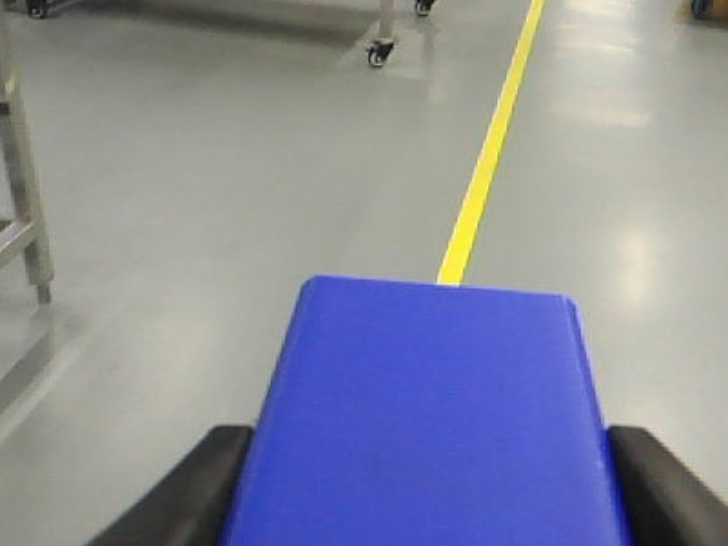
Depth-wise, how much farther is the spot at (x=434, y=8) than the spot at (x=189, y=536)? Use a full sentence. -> The difference in camera distance, the spot at (x=434, y=8) minus the spot at (x=189, y=536), is 3.88 m.
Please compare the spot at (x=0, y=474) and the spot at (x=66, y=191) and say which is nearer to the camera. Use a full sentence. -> Of the two, the spot at (x=0, y=474) and the spot at (x=66, y=191), the one nearest the camera is the spot at (x=0, y=474).
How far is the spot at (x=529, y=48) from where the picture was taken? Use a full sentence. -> In this image, the depth of the spot at (x=529, y=48) is roughly 3.53 m.
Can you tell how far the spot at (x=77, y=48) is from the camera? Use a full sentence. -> The distance between the lens and the spot at (x=77, y=48) is 3.29 m.
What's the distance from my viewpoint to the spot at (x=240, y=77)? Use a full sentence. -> The camera sees the spot at (x=240, y=77) at a depth of 3.11 m.
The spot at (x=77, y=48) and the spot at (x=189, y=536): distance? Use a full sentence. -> From the spot at (x=77, y=48) to the spot at (x=189, y=536) it is 3.45 m.
